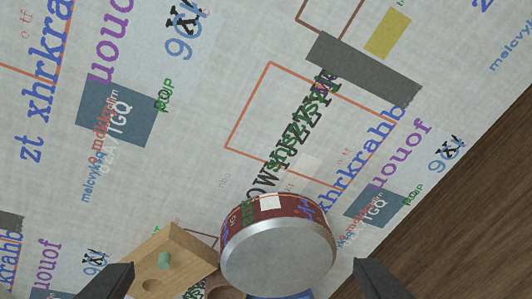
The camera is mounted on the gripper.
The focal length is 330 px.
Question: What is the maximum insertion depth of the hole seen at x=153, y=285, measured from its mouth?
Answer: 6 mm.

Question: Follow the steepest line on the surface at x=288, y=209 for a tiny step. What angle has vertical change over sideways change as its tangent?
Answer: 90 deg.

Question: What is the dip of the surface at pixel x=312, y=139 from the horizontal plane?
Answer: 0 deg.

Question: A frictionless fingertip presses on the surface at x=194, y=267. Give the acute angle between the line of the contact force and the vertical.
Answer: 0 deg.

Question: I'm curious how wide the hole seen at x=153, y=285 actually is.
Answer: 17 mm.

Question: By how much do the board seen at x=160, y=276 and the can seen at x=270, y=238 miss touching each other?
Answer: 8 mm.

